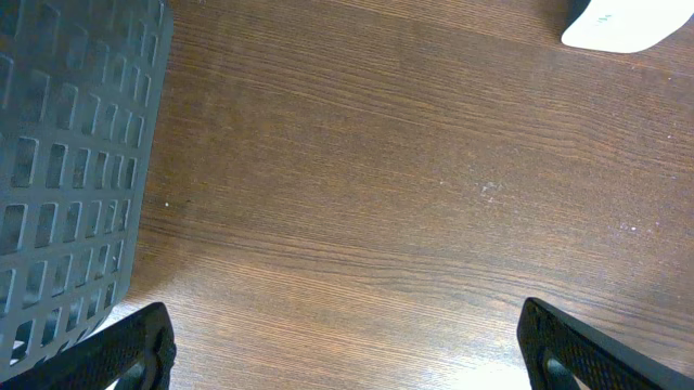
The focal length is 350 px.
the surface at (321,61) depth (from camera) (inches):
14.0
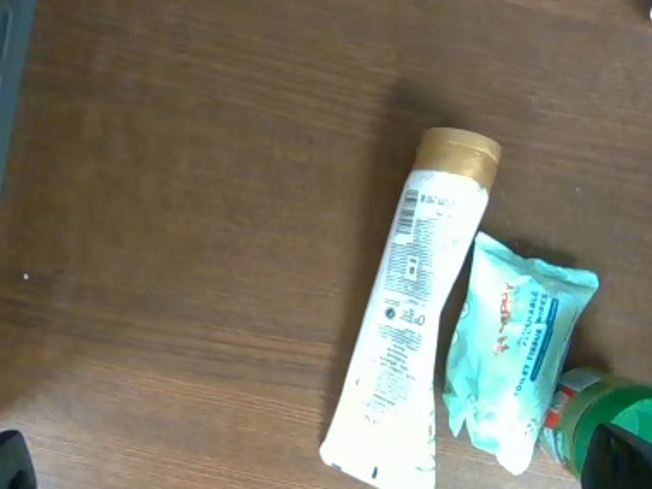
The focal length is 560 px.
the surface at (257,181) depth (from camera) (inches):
14.0
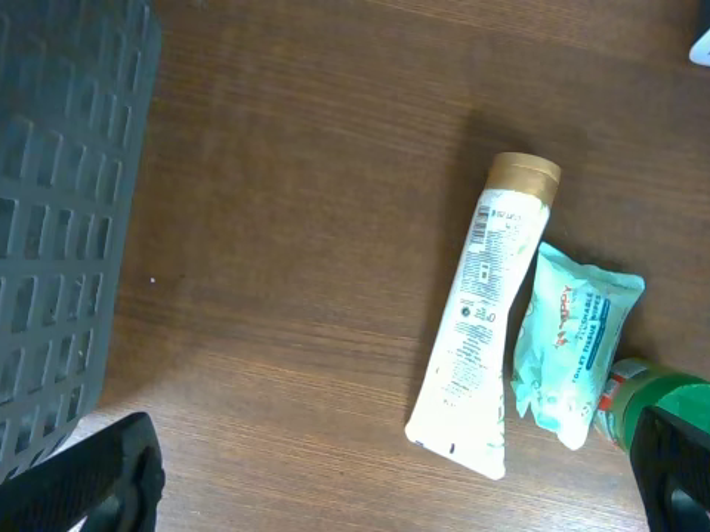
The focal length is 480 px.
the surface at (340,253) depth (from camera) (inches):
14.1
